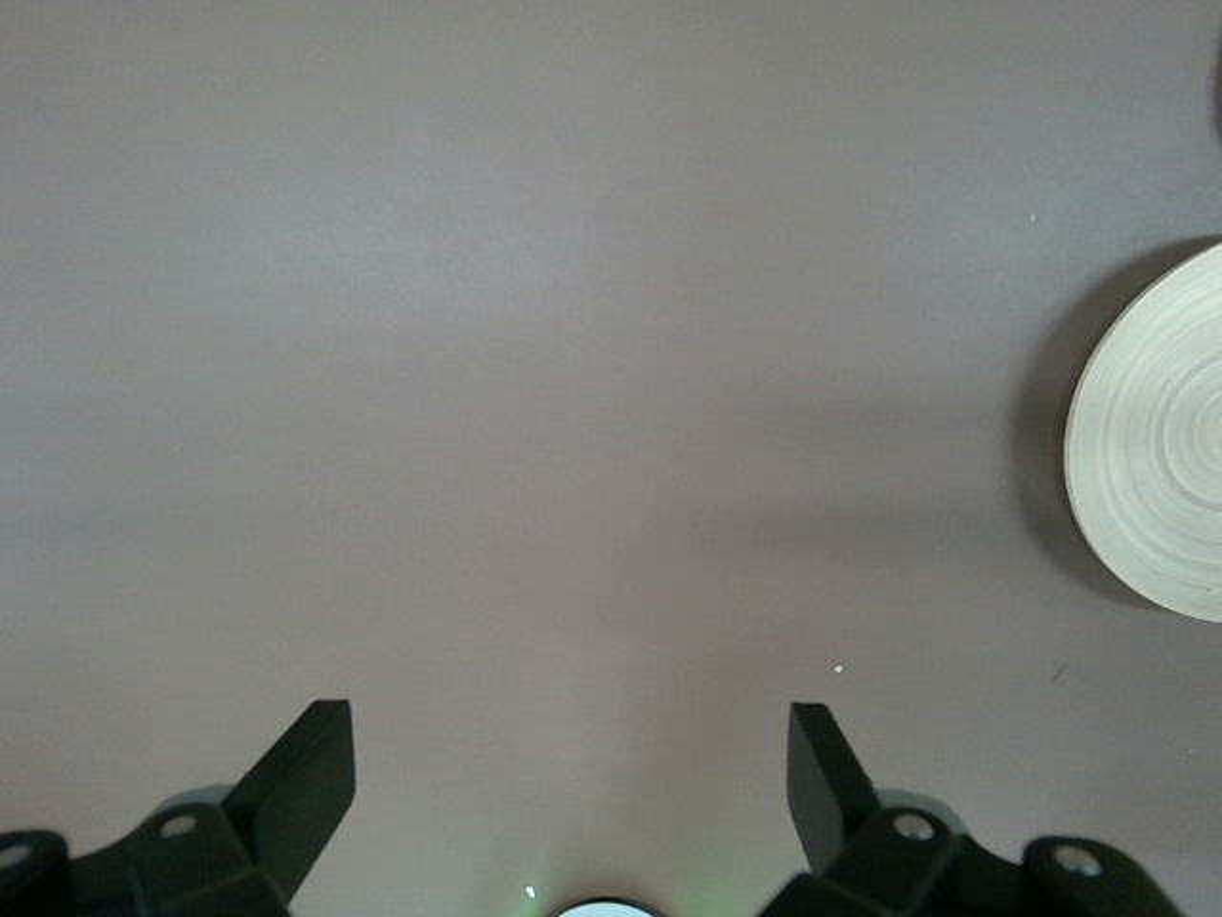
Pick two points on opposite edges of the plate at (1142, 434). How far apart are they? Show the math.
True span ≈ 23.7 cm
Opposite edges: (1143, 295), (1143, 595)
Span in the image = 595 - 295 = 300 px
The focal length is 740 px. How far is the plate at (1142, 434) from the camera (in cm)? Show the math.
Distance from the camera = focal length × true span / span in the image = 740 × 23.7 / 300 = 58.5 cm
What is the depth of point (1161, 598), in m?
0.59
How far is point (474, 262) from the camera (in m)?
0.59
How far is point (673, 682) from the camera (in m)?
0.65
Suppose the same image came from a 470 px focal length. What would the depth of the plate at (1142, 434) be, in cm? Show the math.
Distance from the camera = focal length × true span / span in the image = 470 × 23.7 / 300 = 37.1 cm
